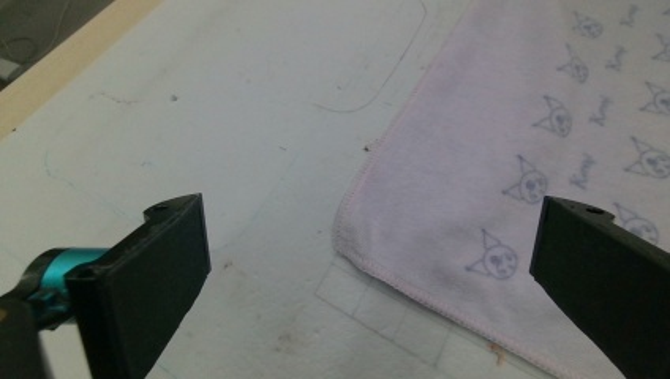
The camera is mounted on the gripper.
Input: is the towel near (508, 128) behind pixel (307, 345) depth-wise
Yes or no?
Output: Yes.
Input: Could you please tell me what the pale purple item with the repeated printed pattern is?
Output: A cloth or towel
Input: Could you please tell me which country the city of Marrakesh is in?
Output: Marrakesh is in Morocco.
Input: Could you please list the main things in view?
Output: Gripper fingers, patterned fabric, whitish work surface, wood-coloured edge
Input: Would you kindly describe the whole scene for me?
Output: Two black gripper fingers reach over a whitish, slightly marked surface. A light purple fabric printed with cartoon faces and lettering lies on the right side. A light wood-coloured edge is visible at the upper left.
